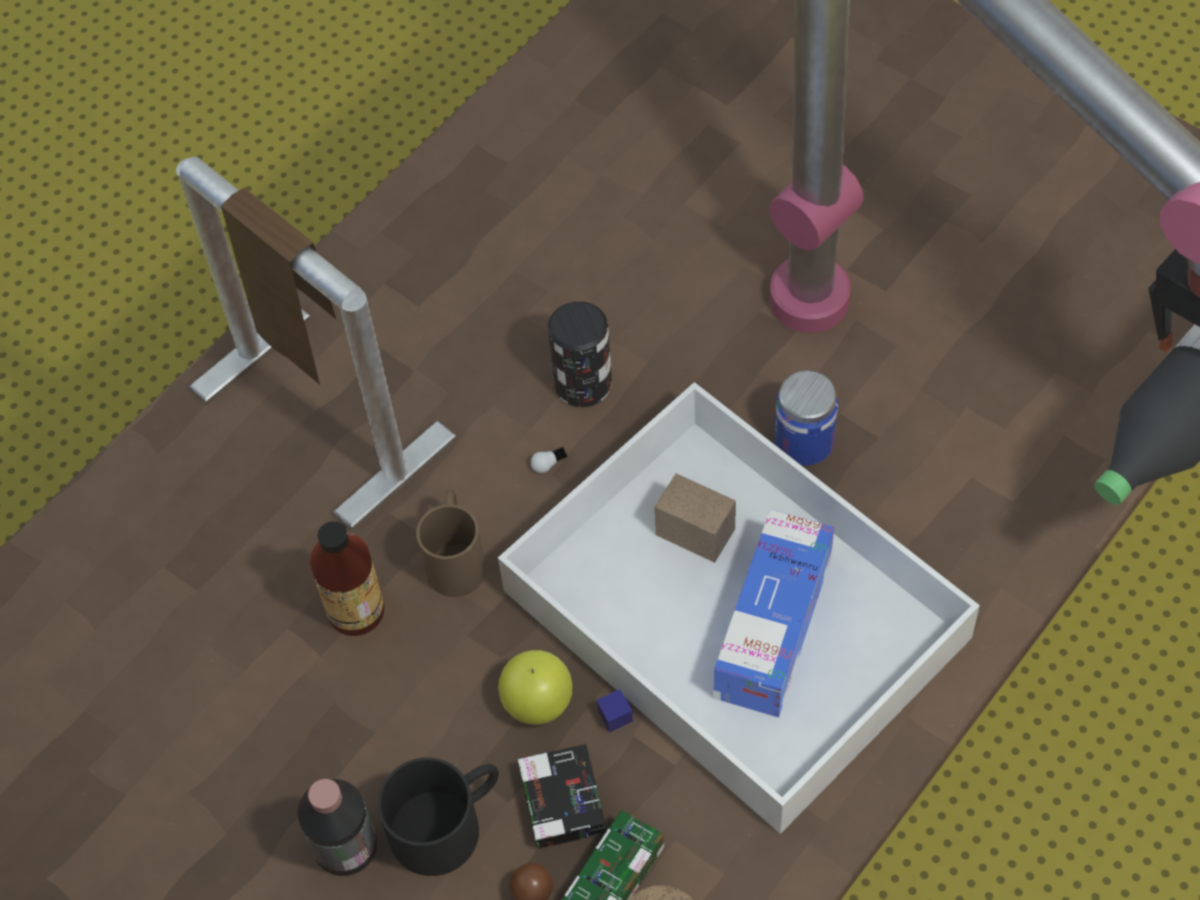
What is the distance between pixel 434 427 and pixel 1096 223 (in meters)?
0.820

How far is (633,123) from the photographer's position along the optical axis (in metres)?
2.595

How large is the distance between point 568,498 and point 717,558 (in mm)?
177

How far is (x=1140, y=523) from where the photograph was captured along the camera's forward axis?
298.1 centimetres

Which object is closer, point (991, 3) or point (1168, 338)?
point (991, 3)

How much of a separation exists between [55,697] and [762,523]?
30.62 inches

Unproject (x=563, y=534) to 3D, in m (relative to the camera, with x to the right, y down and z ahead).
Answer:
(-0.040, 0.092, 2.275)

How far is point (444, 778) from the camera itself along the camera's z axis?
2.107 meters

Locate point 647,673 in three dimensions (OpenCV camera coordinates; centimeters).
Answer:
(5.0, 23.4, 220.2)

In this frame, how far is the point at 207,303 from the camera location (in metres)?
3.253

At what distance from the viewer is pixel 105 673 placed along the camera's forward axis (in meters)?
2.233

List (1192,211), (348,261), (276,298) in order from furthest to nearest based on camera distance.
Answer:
(348,261), (276,298), (1192,211)

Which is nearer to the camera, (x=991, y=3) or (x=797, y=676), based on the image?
(x=991, y=3)

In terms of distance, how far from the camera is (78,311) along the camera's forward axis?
325.5cm

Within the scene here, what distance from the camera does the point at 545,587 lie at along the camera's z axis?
226.0cm

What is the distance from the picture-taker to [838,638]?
7.263 feet

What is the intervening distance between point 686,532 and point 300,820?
1.685 ft

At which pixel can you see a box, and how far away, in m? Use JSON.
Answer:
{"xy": [773, 613], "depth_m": 2.153}

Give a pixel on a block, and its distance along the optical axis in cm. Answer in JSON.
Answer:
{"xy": [614, 710], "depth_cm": 215.5}
